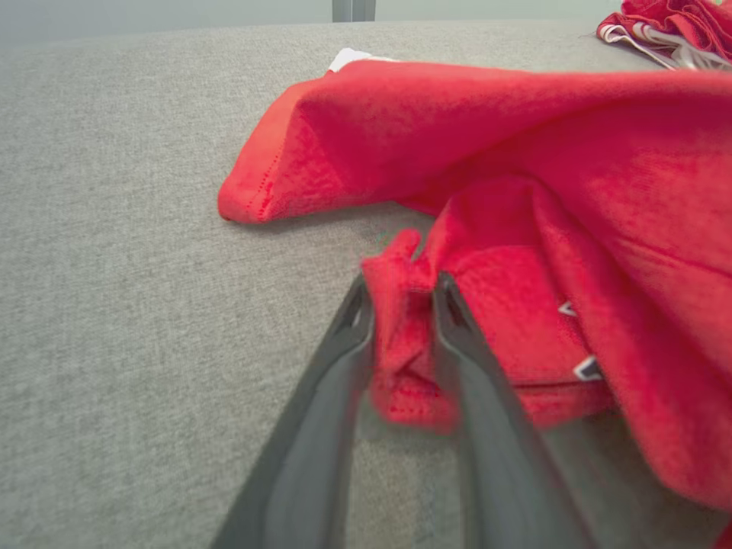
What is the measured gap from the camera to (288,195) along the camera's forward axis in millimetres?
140

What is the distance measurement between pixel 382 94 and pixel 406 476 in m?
0.113

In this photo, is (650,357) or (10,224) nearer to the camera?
(650,357)

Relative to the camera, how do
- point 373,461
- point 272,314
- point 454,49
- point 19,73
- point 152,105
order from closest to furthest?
1. point 373,461
2. point 272,314
3. point 152,105
4. point 19,73
5. point 454,49

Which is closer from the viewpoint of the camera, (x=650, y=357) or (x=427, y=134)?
(x=650, y=357)

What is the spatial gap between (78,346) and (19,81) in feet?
0.643

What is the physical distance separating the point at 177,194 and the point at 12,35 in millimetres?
550

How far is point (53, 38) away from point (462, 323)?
660mm

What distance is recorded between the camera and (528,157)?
0.384 feet

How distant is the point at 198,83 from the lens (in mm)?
211

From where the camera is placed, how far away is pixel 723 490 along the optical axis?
0.251ft

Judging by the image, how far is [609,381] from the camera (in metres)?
0.098

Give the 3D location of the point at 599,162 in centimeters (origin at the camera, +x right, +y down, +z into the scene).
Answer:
(6.7, -3.2, 10.2)

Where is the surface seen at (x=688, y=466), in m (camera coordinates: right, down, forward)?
(0.079, 0.047, 0.085)

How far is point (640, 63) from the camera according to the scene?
0.954 feet

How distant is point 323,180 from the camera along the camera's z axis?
14.2 centimetres

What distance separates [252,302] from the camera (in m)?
0.127

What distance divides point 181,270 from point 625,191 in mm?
141

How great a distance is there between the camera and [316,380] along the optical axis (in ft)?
0.244

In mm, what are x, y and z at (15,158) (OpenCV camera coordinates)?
(-154, -51, 163)

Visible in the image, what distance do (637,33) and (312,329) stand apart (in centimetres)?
39.2

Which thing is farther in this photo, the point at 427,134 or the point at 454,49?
the point at 454,49

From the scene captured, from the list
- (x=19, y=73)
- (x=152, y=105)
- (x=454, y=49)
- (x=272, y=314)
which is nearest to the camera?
(x=272, y=314)
